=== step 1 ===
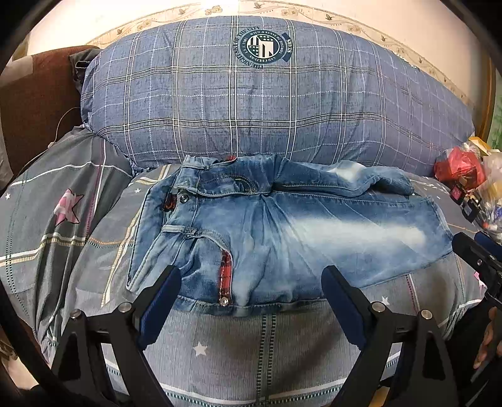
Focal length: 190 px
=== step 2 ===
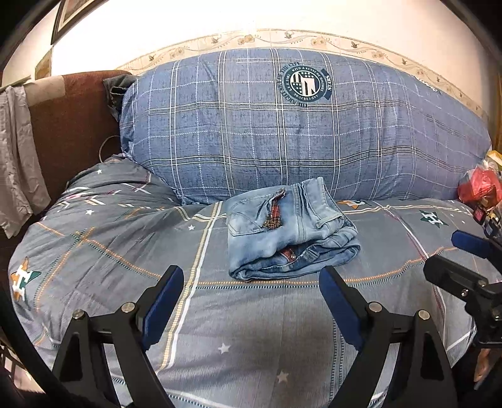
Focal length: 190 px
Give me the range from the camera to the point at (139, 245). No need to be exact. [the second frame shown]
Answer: 324 millimeters
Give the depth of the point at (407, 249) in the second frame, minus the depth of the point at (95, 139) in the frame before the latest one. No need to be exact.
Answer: -92 millimeters
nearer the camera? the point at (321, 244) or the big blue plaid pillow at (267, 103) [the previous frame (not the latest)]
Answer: the point at (321, 244)
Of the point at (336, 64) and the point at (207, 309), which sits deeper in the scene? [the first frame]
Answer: the point at (336, 64)
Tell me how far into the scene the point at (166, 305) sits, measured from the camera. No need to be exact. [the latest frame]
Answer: 81 millimeters
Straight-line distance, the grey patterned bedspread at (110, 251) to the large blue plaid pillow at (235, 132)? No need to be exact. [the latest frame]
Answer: 397 millimeters
